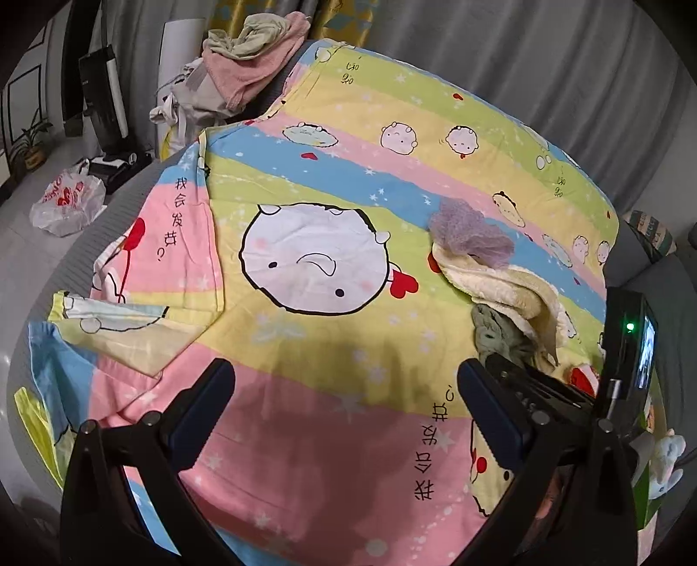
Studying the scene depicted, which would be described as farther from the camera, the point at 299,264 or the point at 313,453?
the point at 299,264

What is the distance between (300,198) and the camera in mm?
294

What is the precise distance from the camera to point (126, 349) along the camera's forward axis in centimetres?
11.9

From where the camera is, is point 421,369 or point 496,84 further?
point 496,84

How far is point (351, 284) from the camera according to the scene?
240mm

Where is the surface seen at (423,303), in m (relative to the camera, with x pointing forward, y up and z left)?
(0.253, -0.017, -0.072)

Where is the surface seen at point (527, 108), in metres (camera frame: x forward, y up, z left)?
(0.668, 0.665, -0.667)

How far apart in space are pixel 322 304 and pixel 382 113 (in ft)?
1.45

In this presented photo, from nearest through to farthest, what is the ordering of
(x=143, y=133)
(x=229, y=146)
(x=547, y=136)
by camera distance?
1. (x=229, y=146)
2. (x=547, y=136)
3. (x=143, y=133)

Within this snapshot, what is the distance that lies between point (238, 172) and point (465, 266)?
28.7 cm

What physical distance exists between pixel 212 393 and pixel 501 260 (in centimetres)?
28.7

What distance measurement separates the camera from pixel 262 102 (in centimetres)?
45.0

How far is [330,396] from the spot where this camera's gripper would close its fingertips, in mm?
59

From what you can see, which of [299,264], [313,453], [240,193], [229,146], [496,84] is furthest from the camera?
[496,84]

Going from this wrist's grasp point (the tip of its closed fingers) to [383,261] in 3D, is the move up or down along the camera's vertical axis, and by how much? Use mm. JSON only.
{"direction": "up", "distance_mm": 60}

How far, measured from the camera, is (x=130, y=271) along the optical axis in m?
0.17

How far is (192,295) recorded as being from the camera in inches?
7.09

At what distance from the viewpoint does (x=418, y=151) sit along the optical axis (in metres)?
0.48

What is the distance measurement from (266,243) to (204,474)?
0.645 feet

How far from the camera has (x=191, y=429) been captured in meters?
0.07

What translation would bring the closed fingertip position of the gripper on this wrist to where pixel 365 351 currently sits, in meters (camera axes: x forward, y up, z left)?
(0.073, -0.016, -0.013)

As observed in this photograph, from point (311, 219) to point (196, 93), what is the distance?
41.1cm

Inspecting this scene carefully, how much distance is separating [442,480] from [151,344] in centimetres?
21.6

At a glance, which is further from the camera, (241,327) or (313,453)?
(241,327)

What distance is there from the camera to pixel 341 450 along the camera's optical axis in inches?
5.83

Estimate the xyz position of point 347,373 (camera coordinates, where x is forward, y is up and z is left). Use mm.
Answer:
(187, -64, 1)

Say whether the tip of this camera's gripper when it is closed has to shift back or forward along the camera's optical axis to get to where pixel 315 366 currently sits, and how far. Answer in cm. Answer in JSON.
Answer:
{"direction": "forward", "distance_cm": 5.2}
